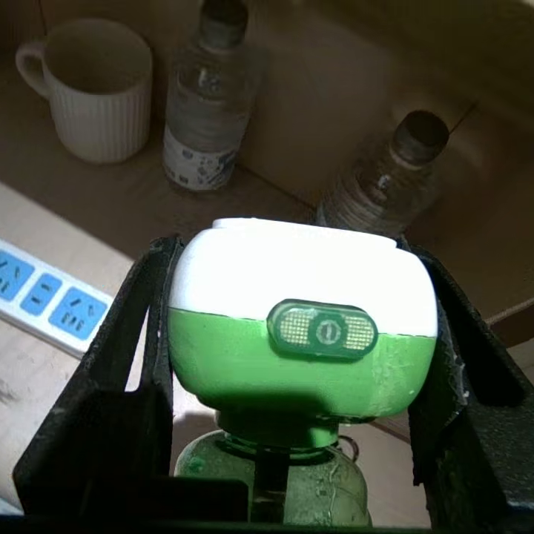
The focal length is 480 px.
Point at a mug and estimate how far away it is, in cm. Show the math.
Location: (91, 76)
Edges: (52, 115), (151, 54)
Size in the image = √((151 - 52)² + (115 - 54)²) = 116 px
Physical size ≈ 10.3 cm
Depth = focal length · physical size / size in the image = 480 · 10.3 / 116 = 42.6 cm
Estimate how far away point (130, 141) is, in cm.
44.8
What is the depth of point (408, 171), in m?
0.327
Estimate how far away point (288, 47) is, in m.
0.348
